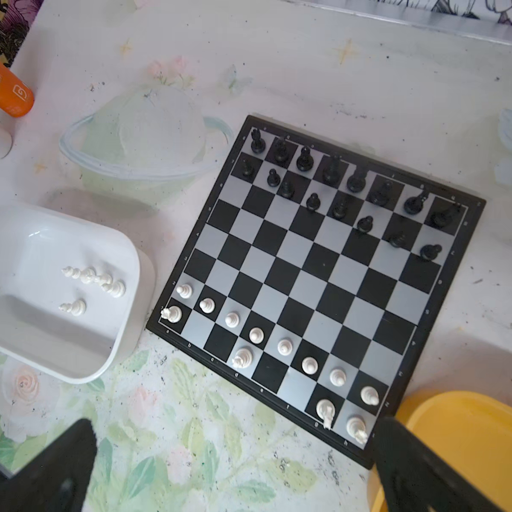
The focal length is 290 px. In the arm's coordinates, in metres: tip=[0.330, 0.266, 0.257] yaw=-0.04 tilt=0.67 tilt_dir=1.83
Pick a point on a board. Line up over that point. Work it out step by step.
Board: pixel (316, 284)
Spot straight below the gripper: (278, 356)
Offset right in the image ≈ 0.044 m
Offset up in the image ≈ 0.073 m
Image right, in the arm's axes = (cos(yaw), sin(yaw)) = (cos(-0.04), sin(-0.04)) = (0.999, -0.040)
Image up, in the arm's axes = (-sin(yaw), cos(yaw)) = (0.040, 0.999)
Move = offset right · image right + offset up · image up = 0.044 · (0.999, -0.040) + 0.073 · (0.040, 0.999) = (0.047, 0.071) m
Goal = tip + move = (0.330, 0.266) + (0.047, 0.071) = (0.377, 0.337) m
Length of the move = √(0.047² + 0.071²) = 0.085 m
Lined up already (within 0.02 m)? 0.085 ≥ 0.02, so no
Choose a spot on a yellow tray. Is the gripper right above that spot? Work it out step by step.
Yellow tray: pixel (498, 452)
Spot straight below the gripper: (278, 356)
Offset right in the image ≈ 0.206 m
Offset up in the image ≈ -0.081 m
Image right, in the arm's axes = (cos(yaw), sin(yaw)) = (cos(-0.04), sin(-0.04)) = (0.999, -0.040)
Image up, in the arm's axes = (-sin(yaw), cos(yaw)) = (0.040, 0.999)
Move = offset right · image right + offset up · image up = 0.206 · (0.999, -0.040) + (-0.081) · (0.040, 0.999) = (0.203, -0.089) m
Goal = tip + move = (0.330, 0.266) + (0.203, -0.089) = (0.533, 0.177) m
Length of the move = √(0.203² + (-0.089)²) = 0.222 m
Lined up (within 0.02 m)? 0.222 ≥ 0.02, so no
